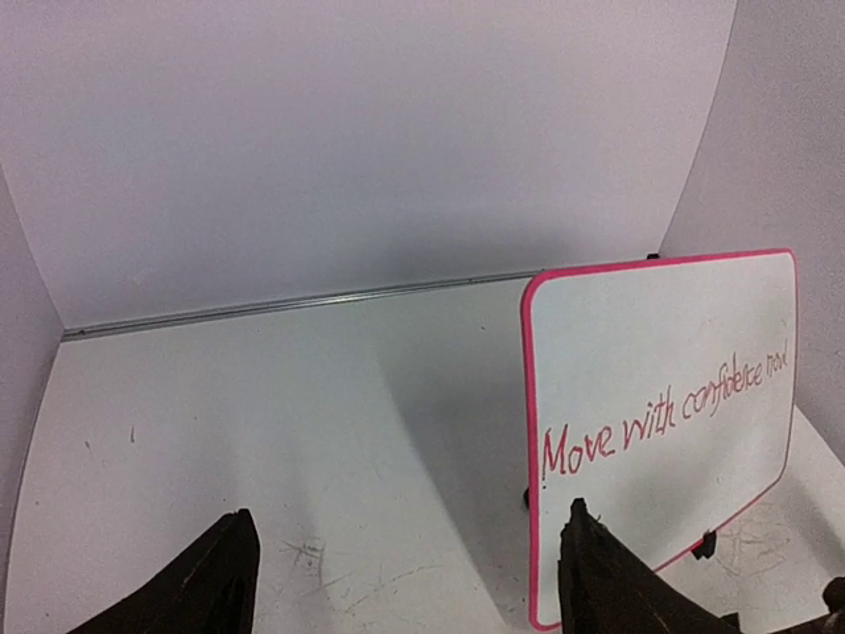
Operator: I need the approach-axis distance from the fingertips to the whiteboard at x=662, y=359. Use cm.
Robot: 21.0 centimetres
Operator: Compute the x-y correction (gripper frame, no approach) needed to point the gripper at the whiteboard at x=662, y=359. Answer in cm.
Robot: 19.9 centimetres right / 8.7 centimetres down
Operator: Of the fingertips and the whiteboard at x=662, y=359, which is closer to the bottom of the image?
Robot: the fingertips
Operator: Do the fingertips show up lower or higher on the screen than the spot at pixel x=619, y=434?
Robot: lower
